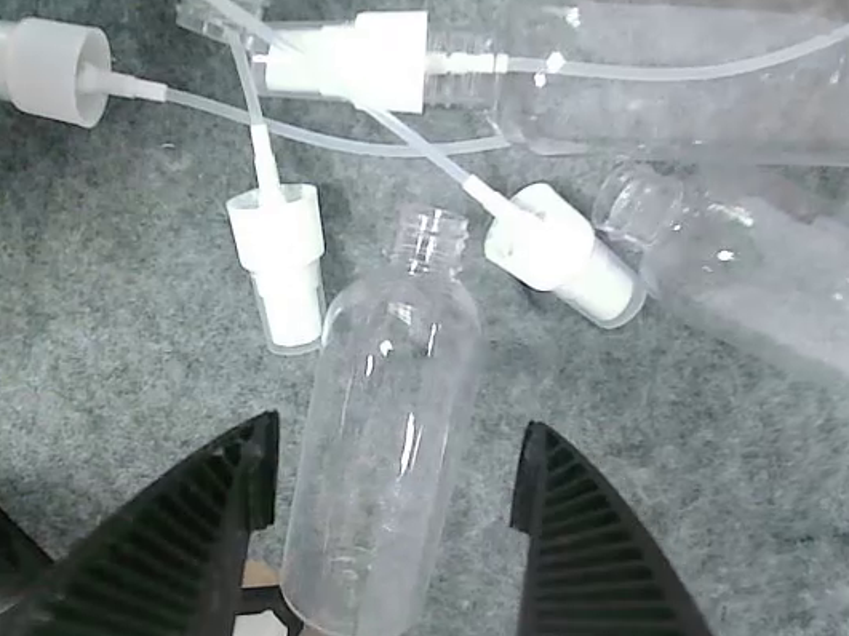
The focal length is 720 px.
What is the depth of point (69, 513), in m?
0.221
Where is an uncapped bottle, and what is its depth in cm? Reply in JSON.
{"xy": [387, 403], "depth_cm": 20.9}
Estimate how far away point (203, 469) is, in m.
0.117
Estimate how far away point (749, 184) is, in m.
0.198
